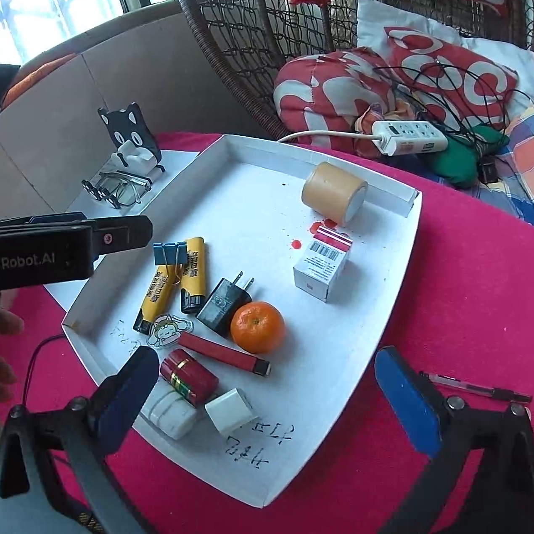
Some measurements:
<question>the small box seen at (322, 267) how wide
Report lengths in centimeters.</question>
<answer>3.3 centimeters</answer>
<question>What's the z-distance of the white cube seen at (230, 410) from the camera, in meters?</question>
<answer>0.162 meters</answer>
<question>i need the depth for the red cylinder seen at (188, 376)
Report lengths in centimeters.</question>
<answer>17.6 centimeters</answer>
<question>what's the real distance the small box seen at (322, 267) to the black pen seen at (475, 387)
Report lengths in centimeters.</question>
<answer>17.9 centimeters</answer>
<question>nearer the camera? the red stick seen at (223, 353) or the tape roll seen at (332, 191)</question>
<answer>the red stick</answer>
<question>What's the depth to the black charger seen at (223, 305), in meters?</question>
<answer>0.207 meters</answer>
